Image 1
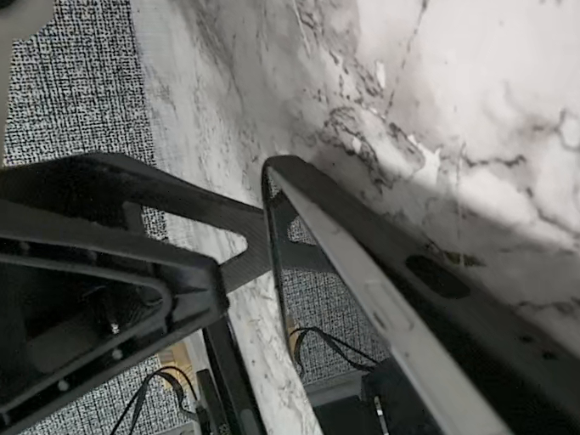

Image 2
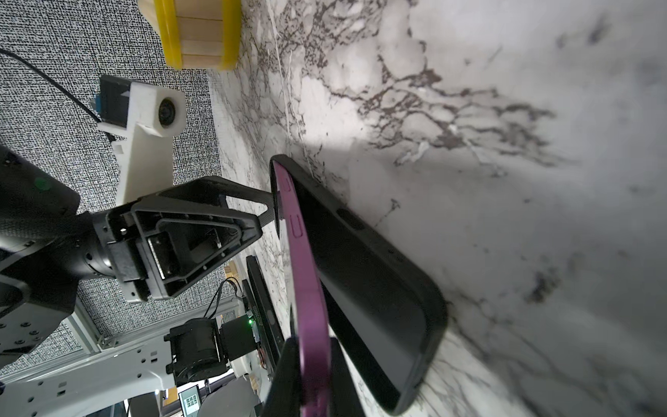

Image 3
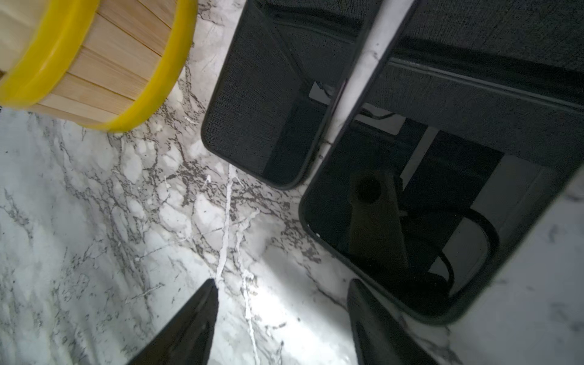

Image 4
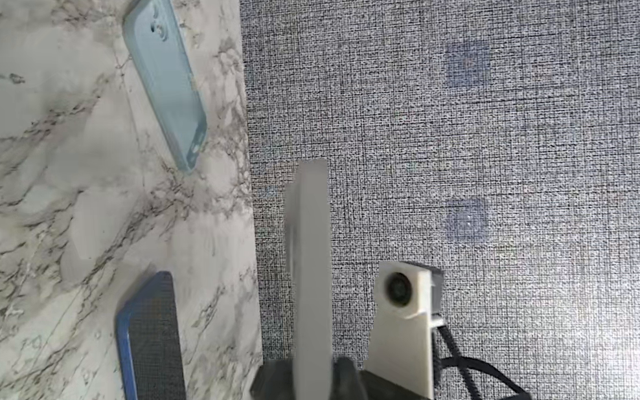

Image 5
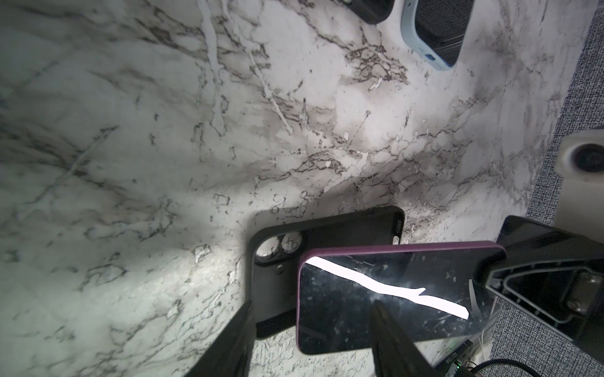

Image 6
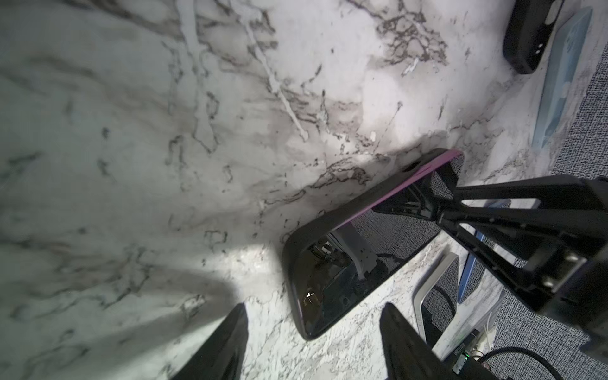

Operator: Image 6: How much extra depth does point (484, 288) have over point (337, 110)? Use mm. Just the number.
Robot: 309
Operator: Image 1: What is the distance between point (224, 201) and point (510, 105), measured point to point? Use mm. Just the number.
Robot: 147
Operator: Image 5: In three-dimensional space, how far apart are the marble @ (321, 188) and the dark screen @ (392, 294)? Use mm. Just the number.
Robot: 81
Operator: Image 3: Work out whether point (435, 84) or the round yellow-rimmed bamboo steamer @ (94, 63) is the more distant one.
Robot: round yellow-rimmed bamboo steamer @ (94, 63)
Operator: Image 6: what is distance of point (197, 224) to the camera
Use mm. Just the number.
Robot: 80
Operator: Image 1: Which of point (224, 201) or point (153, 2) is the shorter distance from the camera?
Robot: point (224, 201)
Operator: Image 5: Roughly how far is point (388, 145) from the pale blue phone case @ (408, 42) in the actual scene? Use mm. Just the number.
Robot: 73
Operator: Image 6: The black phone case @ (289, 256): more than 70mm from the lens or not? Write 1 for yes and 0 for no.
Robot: 1
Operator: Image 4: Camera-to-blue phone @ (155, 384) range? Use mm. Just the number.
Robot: 338
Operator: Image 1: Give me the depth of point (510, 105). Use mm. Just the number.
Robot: 85
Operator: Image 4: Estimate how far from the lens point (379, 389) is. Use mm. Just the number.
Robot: 289
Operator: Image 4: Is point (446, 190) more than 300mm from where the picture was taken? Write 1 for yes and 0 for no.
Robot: 1
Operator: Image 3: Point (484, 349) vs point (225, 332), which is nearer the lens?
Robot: point (484, 349)
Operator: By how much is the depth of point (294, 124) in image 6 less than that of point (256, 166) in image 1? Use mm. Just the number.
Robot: 158
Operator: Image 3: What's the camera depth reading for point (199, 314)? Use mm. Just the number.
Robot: 74
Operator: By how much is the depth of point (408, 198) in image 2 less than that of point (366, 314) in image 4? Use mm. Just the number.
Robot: 665
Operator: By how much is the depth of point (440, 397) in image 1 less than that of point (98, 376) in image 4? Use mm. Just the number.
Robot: 209
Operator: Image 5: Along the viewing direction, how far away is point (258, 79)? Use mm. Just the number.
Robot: 111
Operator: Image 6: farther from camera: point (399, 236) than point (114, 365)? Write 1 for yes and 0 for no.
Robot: 1
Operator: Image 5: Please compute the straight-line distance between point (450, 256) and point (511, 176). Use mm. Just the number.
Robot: 363
